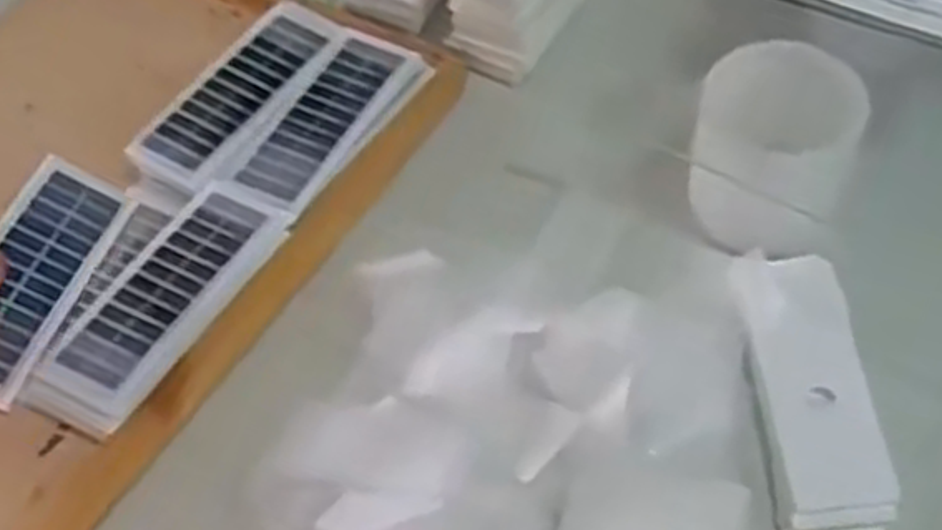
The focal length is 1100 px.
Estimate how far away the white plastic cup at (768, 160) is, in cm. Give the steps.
Opposite edges: (778, 39), (778, 256)
Real size ≈ 12.0 cm
Size in the image = 256 − 39 = 217 px
Depth = focal length × real size ÷ size in the image = 1100 × 12.0 ÷ 217 = 60.8 cm
